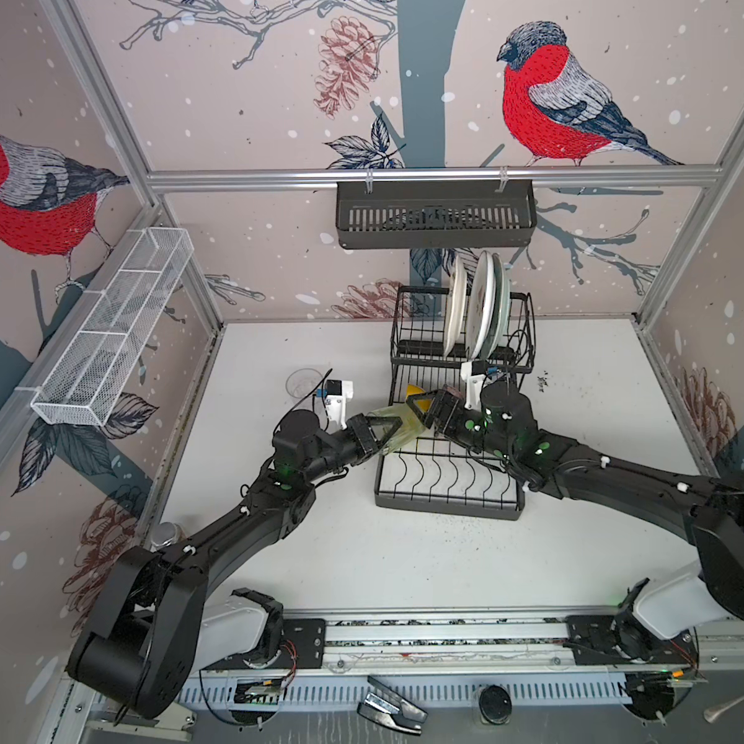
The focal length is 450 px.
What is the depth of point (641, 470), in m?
0.539
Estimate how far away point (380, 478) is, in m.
0.913
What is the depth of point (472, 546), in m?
0.854
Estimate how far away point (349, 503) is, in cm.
90.1
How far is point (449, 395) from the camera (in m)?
0.735
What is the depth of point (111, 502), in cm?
85.6
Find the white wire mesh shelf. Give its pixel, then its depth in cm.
(120, 318), 81.1 cm
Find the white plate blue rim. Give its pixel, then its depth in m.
(480, 324), 0.757 m
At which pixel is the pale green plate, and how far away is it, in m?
(502, 287), 0.755 m
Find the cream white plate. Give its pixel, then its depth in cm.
(456, 307), 76.4 cm
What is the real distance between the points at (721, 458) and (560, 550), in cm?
44.3
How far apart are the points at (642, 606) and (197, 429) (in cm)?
92.1
